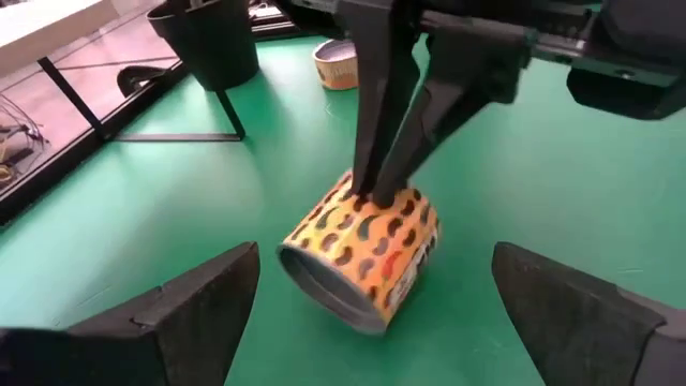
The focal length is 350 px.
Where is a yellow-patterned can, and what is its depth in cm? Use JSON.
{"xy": [356, 250], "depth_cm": 14.4}
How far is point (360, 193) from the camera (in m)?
0.15
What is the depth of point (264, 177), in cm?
29.1
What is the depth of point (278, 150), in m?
0.32
